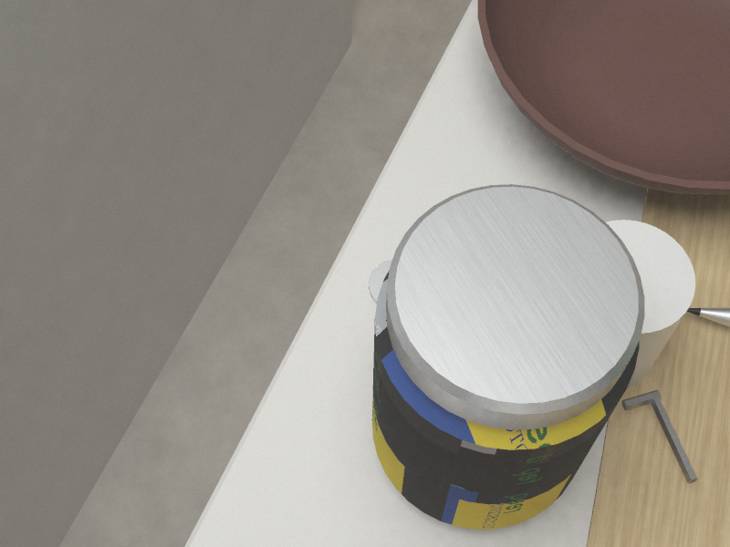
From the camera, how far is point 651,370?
0.366m

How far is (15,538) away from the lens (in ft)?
3.626

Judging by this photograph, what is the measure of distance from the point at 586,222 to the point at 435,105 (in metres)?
0.160

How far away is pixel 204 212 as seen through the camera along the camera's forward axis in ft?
4.168

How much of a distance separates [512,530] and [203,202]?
95.8 centimetres

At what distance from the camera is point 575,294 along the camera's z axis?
0.264 meters

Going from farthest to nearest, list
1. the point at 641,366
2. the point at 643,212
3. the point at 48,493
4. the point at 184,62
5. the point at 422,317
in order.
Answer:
1. the point at 48,493
2. the point at 184,62
3. the point at 643,212
4. the point at 641,366
5. the point at 422,317

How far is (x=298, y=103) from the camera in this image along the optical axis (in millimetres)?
1452

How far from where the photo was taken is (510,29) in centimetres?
41.3

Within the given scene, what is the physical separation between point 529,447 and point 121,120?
2.570 feet

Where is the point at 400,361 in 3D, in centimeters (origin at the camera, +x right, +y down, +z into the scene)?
(0.9, 2.2, 26.9)

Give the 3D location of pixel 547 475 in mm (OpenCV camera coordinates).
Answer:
(50, 56, 293)

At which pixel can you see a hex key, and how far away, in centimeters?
(666,428), 35.3 centimeters

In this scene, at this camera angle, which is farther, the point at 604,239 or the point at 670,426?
the point at 670,426

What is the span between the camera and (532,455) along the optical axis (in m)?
0.271

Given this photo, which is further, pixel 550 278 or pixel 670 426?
pixel 670 426

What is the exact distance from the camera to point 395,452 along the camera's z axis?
1.032 ft

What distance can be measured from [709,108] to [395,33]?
121.8cm
